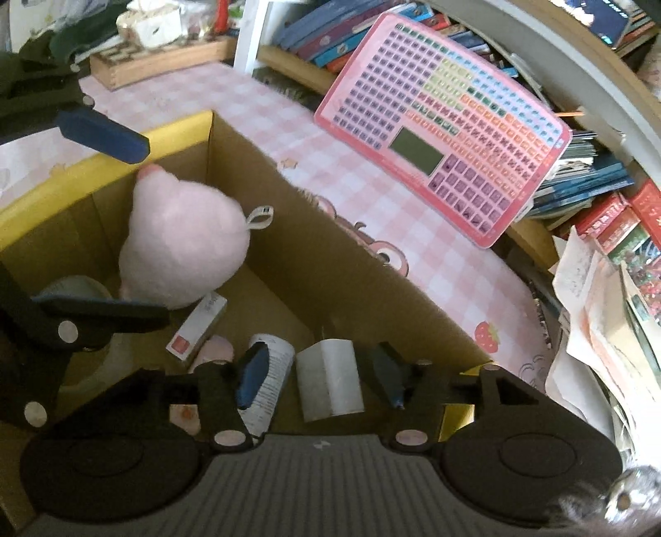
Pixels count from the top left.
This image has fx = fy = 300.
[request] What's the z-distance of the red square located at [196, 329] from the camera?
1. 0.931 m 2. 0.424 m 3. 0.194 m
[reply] 3
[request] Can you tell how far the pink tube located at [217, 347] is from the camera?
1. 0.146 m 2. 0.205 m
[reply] 2
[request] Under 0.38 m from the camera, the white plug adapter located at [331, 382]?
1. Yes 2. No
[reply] 1
